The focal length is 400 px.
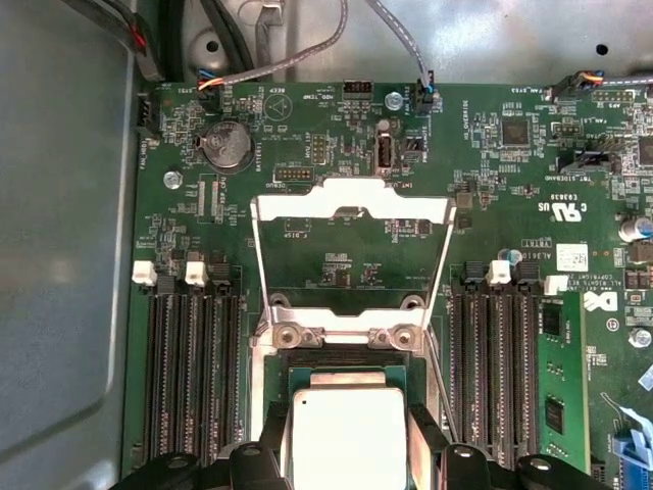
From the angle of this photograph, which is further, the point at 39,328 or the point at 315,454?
the point at 315,454

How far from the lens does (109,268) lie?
0.159 meters

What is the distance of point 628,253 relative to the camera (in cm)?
16.7

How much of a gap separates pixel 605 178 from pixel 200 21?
0.652ft

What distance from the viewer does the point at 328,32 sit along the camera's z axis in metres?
0.194

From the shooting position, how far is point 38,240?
12.0 cm

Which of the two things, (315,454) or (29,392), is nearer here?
(29,392)

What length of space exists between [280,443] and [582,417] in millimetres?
98

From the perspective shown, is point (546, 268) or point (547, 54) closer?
point (546, 268)

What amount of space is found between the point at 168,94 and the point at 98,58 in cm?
3.2

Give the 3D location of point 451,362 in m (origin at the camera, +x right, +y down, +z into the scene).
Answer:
(0.050, 0.046, 0.162)

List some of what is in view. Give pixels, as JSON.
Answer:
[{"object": "open cpu cover", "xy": [352, 204]}]

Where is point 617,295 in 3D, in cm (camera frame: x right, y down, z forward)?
(12.1, 1.9, 16.5)

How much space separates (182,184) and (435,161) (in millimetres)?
109

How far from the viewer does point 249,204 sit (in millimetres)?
169

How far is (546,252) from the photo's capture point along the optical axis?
16.7cm

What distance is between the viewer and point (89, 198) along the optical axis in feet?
0.476

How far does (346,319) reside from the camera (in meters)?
0.161
